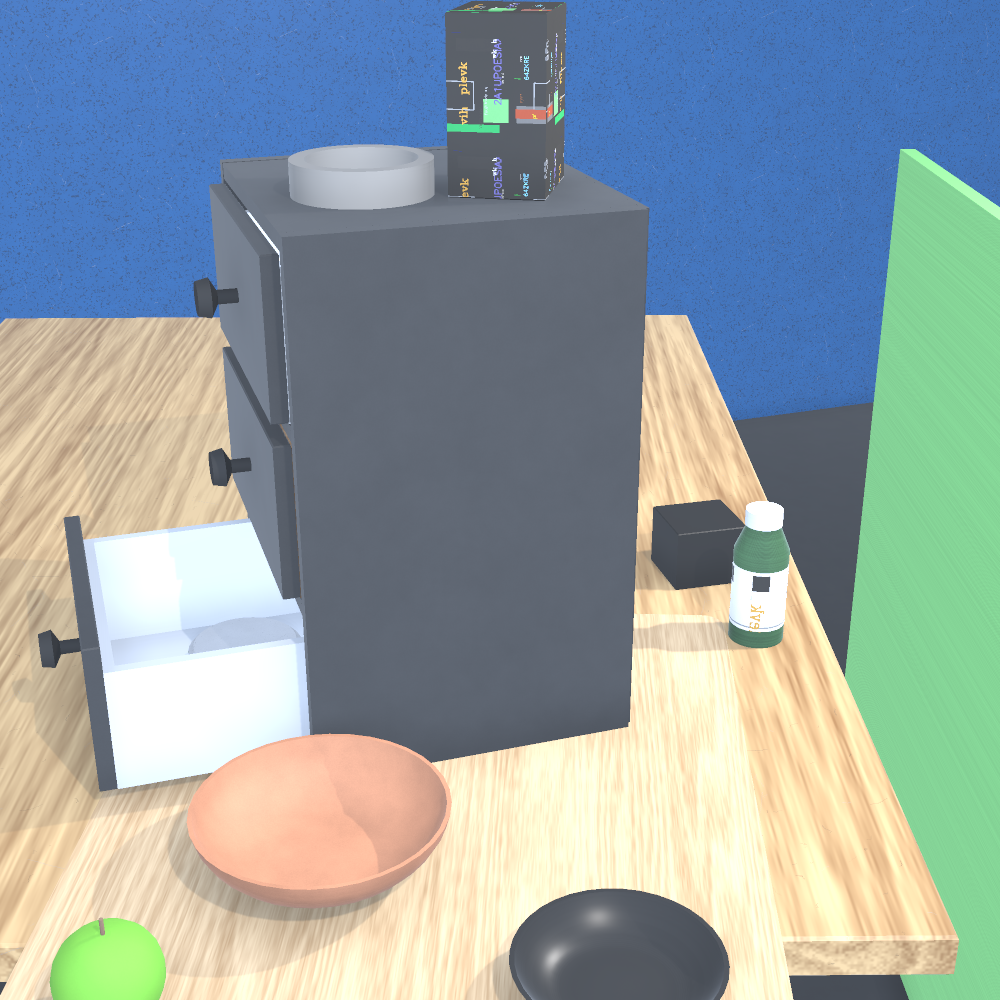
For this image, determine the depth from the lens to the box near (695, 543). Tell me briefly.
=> Close to 50.5 inches.
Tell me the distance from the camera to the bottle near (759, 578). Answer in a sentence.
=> It's 46.4 inches away.
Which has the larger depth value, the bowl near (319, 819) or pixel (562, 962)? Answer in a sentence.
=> That would be the bowl near (319, 819).
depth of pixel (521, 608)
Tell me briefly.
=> Depth: 40.4 inches.
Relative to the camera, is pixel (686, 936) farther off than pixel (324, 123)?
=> No.
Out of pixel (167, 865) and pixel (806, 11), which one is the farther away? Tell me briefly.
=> Looks like pixel (806, 11).
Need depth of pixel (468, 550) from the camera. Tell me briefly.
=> 39.2 inches or so.
